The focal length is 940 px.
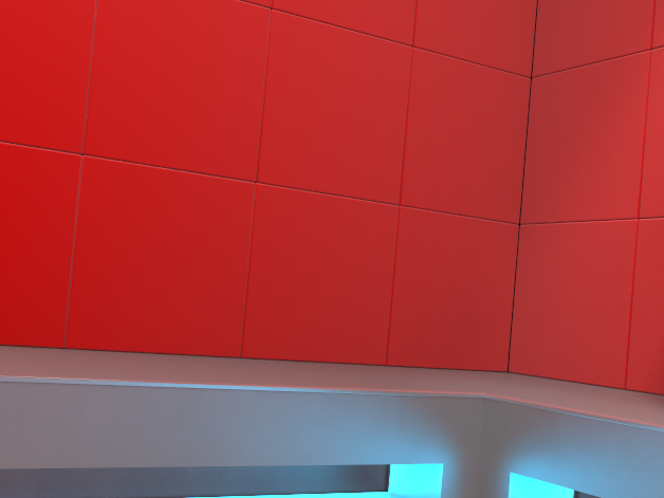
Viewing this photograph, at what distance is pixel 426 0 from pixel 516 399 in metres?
1.49

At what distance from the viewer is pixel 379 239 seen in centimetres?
288

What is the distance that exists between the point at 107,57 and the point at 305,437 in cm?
119

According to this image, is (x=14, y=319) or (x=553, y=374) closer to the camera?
(x=14, y=319)

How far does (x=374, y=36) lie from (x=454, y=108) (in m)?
0.36

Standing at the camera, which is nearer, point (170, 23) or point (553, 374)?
point (170, 23)

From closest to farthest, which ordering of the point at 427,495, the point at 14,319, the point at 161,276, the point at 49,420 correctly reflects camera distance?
the point at 49,420
the point at 427,495
the point at 14,319
the point at 161,276

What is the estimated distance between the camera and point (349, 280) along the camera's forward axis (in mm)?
2826

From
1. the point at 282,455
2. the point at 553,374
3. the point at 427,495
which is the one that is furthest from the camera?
the point at 553,374

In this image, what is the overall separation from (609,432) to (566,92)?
62.3 inches

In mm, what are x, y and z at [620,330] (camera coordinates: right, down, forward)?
(847, 240, 2763)

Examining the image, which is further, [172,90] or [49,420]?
[172,90]

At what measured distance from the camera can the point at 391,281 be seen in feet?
9.54

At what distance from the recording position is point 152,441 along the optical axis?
1658 millimetres

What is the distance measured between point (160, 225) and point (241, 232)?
0.79 ft

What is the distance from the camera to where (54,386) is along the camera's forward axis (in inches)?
61.7

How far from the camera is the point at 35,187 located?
234 centimetres

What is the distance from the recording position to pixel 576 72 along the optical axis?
3.04 meters

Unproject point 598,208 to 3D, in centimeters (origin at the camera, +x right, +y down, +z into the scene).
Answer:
(82, -12, 289)

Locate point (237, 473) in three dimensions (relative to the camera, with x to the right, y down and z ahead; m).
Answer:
(-0.20, 0.47, 1.96)

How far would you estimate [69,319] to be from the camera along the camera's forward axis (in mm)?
2382

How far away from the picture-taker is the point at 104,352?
93.4 inches

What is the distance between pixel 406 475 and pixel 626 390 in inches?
35.9
